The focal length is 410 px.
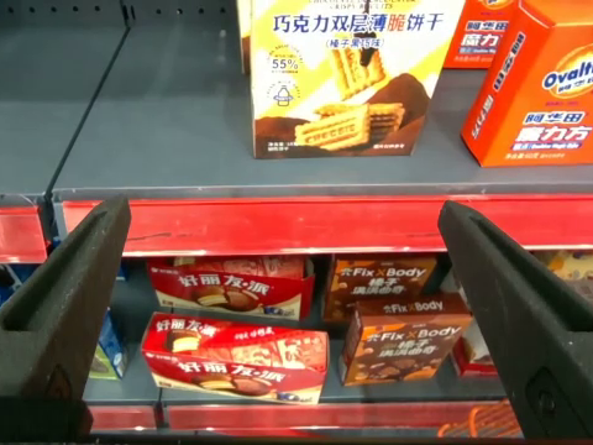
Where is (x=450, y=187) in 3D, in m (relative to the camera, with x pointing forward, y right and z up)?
(0.296, 0.108, 0.025)

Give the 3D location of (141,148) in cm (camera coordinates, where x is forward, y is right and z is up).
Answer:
(30.3, -12.0, 5.7)

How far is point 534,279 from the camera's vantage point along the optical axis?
94 mm

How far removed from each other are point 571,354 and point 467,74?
0.401 m

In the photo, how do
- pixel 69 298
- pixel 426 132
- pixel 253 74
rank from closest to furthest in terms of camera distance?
1. pixel 69 298
2. pixel 253 74
3. pixel 426 132

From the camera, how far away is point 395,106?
288mm

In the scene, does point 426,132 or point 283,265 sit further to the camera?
point 283,265

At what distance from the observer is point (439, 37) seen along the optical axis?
25.8cm

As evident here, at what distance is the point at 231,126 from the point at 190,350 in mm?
298

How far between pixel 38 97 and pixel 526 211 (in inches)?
16.50

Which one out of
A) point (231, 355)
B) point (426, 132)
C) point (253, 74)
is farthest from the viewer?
point (231, 355)

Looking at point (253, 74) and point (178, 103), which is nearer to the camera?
point (253, 74)

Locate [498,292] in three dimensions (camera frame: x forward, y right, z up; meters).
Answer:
(0.097, 0.046, -0.016)

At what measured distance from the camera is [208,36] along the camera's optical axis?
0.449 metres

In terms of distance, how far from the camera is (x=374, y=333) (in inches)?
20.44

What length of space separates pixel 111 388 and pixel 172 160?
1.337 ft

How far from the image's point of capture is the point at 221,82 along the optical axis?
15.00 inches

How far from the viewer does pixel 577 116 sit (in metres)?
0.288

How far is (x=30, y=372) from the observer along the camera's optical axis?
2.45 inches

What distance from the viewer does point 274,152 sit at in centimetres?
30.1

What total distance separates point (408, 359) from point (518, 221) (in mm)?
314

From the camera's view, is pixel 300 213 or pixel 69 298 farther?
pixel 300 213

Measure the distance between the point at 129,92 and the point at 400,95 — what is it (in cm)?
24.2
